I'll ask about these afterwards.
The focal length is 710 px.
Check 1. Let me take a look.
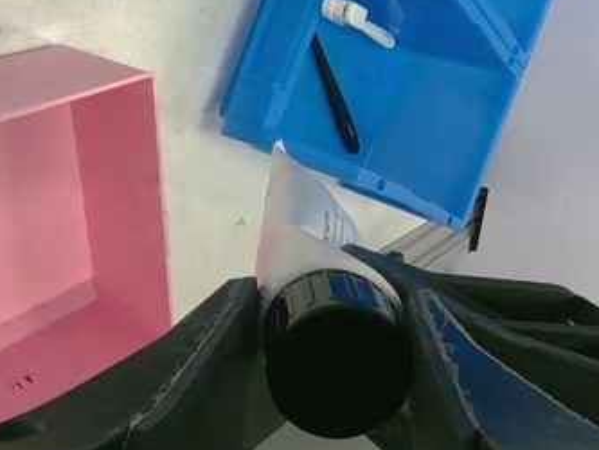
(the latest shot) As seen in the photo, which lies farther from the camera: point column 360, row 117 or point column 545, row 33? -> Point column 545, row 33
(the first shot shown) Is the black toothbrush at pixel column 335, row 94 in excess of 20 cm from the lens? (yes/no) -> Yes
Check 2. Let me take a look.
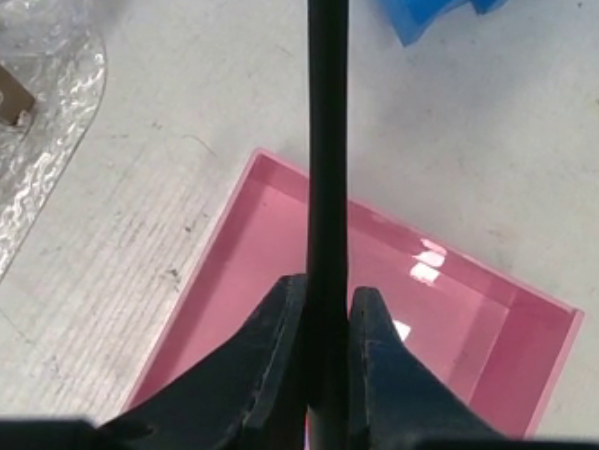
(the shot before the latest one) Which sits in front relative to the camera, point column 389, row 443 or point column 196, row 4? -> Point column 389, row 443
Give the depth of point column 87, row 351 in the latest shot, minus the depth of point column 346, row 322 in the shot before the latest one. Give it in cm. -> 24.0 cm
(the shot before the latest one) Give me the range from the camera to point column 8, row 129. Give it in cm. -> 36.7 cm
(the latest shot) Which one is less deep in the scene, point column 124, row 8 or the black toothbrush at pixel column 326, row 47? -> The black toothbrush at pixel column 326, row 47
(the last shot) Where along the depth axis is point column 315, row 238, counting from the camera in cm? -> 11.7 cm
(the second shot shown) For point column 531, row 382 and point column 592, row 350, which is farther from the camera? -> Point column 592, row 350
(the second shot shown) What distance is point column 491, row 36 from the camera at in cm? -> 40.0 cm
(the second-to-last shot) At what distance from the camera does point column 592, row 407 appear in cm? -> 14.2 cm
